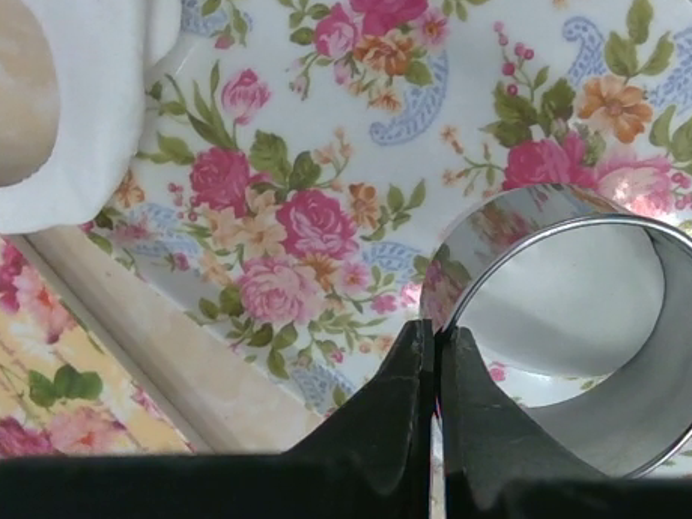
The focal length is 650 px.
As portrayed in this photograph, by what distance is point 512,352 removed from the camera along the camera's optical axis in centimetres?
16.6

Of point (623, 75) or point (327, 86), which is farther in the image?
point (327, 86)

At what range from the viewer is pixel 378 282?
0.255 m

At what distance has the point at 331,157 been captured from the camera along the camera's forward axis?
0.242 meters

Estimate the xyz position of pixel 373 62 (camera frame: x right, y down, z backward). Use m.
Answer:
(0.010, -0.068, -0.227)

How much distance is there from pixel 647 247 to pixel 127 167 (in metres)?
0.177

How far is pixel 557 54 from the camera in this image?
0.209 metres

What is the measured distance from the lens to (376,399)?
0.097m

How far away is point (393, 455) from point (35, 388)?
28.1 cm

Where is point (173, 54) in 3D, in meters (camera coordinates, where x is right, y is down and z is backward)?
(-0.061, -0.074, -0.244)

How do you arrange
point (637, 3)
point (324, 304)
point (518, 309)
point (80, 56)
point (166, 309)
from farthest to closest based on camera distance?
point (166, 309), point (324, 304), point (80, 56), point (637, 3), point (518, 309)

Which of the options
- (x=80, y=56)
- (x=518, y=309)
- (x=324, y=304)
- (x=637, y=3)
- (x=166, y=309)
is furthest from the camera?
(x=166, y=309)

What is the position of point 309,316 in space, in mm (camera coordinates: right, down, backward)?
(-14, 23, -269)

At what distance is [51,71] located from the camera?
262mm

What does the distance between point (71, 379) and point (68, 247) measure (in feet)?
0.204

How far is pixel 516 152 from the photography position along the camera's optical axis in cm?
22.4

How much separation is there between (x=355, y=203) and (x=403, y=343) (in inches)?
4.93

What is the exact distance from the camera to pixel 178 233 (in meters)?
0.271

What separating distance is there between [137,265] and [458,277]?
161 millimetres

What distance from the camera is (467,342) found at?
0.415 feet

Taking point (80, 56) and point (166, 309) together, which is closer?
point (80, 56)

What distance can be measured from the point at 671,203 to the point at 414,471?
18.5 centimetres

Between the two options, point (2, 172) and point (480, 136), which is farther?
point (2, 172)
